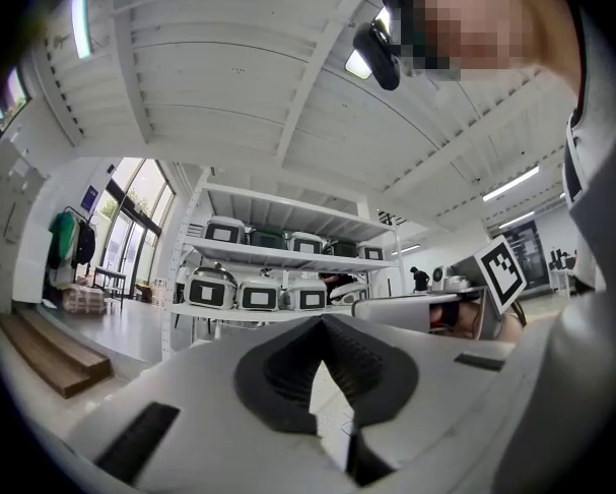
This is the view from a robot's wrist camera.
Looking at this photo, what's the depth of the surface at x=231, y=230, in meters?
About 1.018 meters from the camera.

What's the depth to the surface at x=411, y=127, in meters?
The depth is 1.223 meters.

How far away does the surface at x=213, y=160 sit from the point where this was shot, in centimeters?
Roughly 151.7 centimeters.

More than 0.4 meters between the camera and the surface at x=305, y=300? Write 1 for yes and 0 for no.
1

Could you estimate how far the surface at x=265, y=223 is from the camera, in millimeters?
It's about 1509 millimeters away.

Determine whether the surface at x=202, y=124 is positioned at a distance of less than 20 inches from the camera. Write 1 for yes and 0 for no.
0

